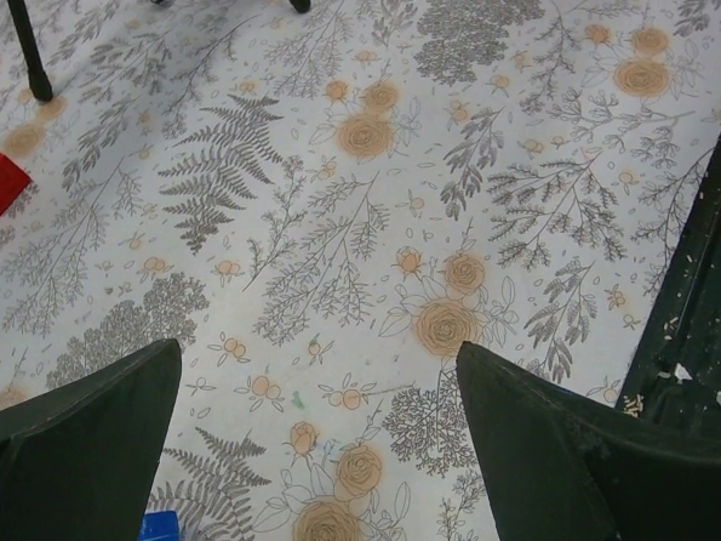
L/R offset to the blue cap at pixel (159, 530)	Left by 9 cm
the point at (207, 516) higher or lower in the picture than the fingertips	Lower
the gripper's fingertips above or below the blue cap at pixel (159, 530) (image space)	Above
